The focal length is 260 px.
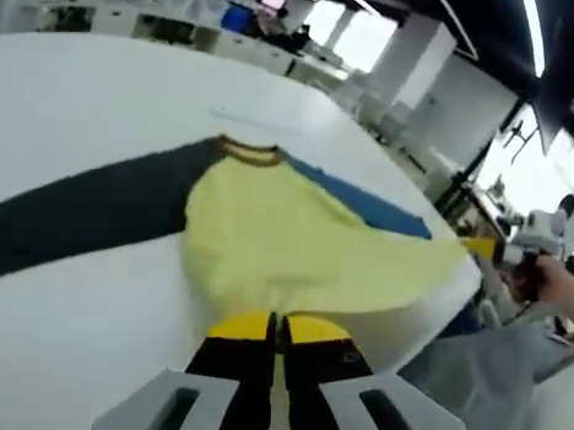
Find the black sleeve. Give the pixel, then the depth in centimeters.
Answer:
(59, 215), 19.8 centimeters

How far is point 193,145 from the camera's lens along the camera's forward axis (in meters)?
0.40

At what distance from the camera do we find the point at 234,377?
0.222 ft

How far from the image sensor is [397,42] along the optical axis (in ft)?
11.57

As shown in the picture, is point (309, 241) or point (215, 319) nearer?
point (215, 319)

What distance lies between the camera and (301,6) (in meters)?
5.71

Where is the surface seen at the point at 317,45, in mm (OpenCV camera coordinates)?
(580, -3079, 4021)

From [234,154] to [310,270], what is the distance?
0.782 ft

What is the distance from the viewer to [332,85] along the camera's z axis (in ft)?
9.34

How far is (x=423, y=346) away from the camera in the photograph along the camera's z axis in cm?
32.4

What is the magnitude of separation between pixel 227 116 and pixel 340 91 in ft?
7.53

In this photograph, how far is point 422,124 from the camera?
4.45 metres

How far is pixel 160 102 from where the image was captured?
0.46m

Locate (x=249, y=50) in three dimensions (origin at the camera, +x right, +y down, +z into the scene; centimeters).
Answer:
(-34.0, -153.6, 207.6)

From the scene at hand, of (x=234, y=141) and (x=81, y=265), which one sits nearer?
(x=81, y=265)

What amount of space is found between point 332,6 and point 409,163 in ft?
15.46

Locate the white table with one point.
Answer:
(59, 74)

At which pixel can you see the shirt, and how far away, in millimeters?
[279, 239], 343 millimeters

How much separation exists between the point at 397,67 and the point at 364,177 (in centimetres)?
414.7

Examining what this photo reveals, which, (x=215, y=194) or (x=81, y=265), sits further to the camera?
(x=215, y=194)
